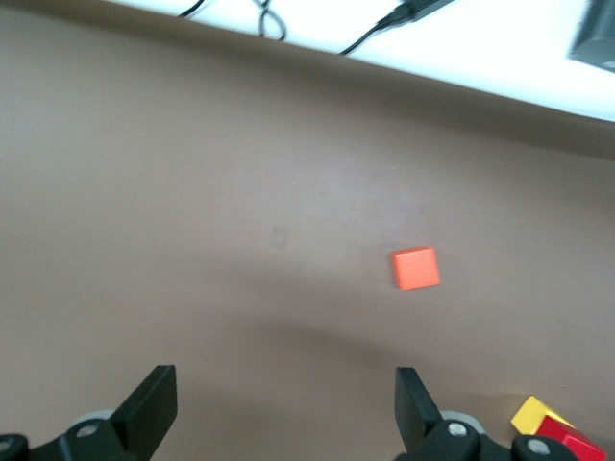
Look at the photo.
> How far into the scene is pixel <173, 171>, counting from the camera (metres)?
roughly 0.540 metres
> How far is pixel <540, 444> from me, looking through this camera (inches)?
roughly 3.7 inches
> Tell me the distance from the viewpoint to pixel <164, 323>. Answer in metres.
roughly 0.550 metres
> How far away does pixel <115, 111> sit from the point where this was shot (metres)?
roughly 0.542 metres
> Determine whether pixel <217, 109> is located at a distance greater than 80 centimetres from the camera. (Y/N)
N
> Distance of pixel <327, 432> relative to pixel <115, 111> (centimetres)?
roughly 56.3 centimetres
